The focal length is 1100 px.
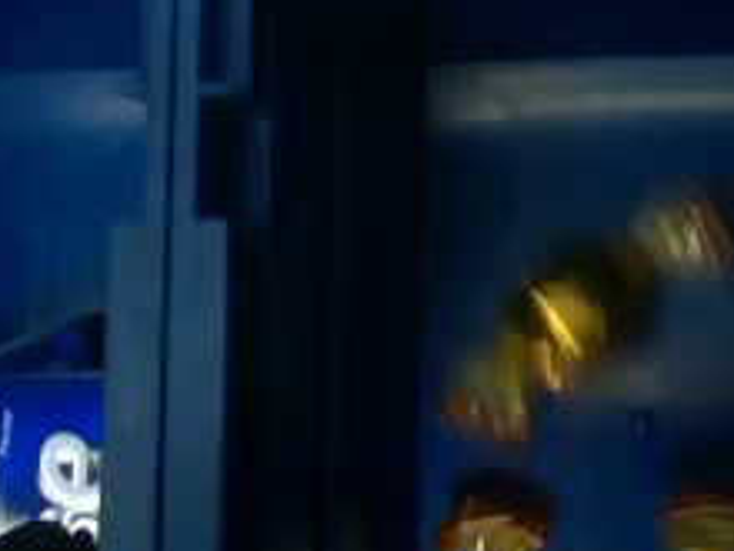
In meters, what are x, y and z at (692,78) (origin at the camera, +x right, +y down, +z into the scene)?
(0.059, -0.036, 0.192)

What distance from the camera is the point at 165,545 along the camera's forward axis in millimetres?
130

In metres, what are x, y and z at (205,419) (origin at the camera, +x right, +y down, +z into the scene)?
(-0.017, 0.016, 0.130)

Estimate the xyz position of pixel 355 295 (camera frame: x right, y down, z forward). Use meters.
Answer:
(-0.001, 0.003, 0.172)

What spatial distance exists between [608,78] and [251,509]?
104mm

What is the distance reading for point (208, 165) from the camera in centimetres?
13.3

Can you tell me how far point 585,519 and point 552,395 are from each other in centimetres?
2.3

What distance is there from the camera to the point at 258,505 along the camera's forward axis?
138 millimetres

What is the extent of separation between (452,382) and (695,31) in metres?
0.076

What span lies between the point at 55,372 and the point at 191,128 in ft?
0.193

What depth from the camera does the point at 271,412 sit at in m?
0.142

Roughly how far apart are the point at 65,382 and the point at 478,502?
0.235ft

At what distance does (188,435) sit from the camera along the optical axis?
130 millimetres

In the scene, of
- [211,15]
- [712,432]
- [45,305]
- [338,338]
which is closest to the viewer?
[211,15]

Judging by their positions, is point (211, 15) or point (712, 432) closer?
point (211, 15)

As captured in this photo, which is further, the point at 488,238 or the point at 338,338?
the point at 488,238

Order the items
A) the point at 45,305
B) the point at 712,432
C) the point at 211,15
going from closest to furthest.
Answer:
the point at 211,15 < the point at 712,432 < the point at 45,305

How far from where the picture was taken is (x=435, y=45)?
0.633 ft

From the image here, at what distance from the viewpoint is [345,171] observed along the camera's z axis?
167mm

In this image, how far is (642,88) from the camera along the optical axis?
7.65 inches

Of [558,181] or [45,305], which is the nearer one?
[558,181]

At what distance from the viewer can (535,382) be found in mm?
195

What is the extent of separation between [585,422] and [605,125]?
5.4 cm
